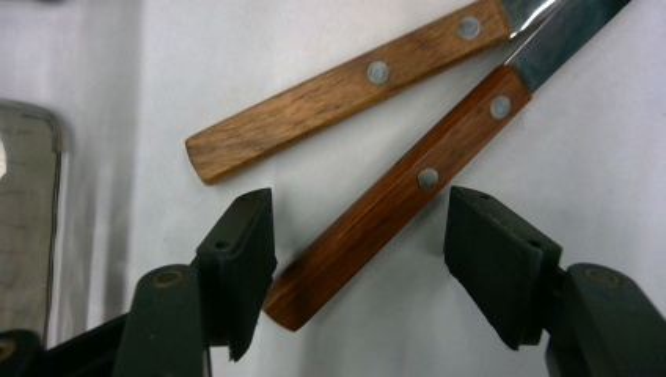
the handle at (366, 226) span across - 14 millimetres
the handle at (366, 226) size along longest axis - 98 millimetres
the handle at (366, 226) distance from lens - 97 millimetres
